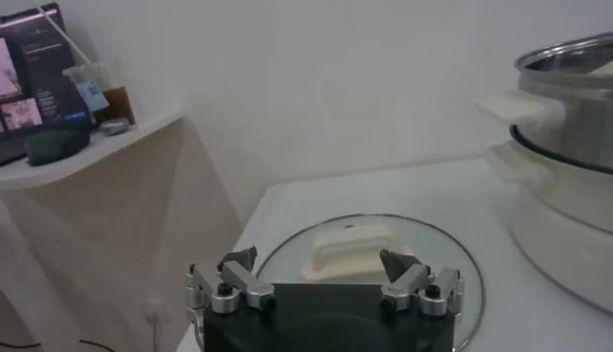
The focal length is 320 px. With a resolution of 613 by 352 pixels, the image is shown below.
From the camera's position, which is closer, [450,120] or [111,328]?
[450,120]

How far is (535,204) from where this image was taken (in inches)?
12.88

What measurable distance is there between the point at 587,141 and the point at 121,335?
4.325 ft

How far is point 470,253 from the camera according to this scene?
399mm

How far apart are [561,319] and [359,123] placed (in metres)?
0.45

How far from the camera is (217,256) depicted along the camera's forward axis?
2.813 feet

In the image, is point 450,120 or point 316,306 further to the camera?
point 450,120

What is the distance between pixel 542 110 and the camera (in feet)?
0.88

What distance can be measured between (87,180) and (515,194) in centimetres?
96.3

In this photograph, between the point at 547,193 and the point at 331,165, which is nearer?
the point at 547,193

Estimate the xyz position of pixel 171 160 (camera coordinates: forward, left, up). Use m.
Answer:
(0.758, 0.329, 0.042)

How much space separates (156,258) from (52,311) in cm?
45.4

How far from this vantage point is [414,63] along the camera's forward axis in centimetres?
58.9

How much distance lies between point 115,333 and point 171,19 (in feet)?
3.39

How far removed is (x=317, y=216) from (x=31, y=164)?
1.465 ft

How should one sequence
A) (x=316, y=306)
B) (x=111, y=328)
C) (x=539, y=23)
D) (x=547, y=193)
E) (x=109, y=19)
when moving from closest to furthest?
(x=316, y=306) < (x=547, y=193) < (x=539, y=23) < (x=109, y=19) < (x=111, y=328)

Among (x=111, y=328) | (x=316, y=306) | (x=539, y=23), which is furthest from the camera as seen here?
(x=111, y=328)

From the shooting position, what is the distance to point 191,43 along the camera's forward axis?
0.64 metres

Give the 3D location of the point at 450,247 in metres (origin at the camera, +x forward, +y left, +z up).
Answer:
(0.417, -0.189, -0.092)

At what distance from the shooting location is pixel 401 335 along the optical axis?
0.431 ft

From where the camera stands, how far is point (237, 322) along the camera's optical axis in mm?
141

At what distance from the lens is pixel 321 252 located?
38.2cm

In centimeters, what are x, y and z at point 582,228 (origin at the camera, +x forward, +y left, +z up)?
(27.8, -24.5, -4.5)
